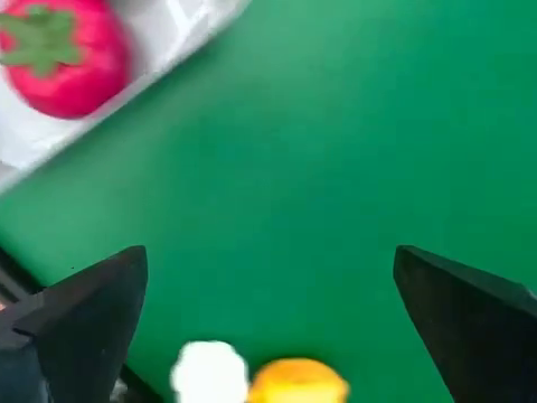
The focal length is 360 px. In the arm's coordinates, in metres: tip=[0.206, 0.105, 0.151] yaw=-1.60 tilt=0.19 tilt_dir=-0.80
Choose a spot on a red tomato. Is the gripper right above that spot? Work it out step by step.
Red tomato: at (64, 56)
Where the gripper would land: (224, 185)
Error right in the image ≈ -0.082 m
Error up in the image ≈ 0.076 m
Image right, in the arm's axes = (cos(yaw), sin(yaw)) = (cos(-1.60), sin(-1.60)) = (-0.029, -1.000)
Image up, in the arm's axes = (-sin(yaw), cos(yaw)) = (1.000, -0.029)
Move = error right × image right + error up × image up = -0.082 × (-0.029, -1.000) + 0.076 × (1.000, -0.029) = (0.078, 0.080) m
Target = tip + move = (0.206, 0.105) + (0.078, 0.080) = (0.284, 0.185) m
Length of the move = √(0.078² + 0.080²) = 0.112 m
Lined up (within 0.02 m)? 0.112 ≥ 0.02, so no
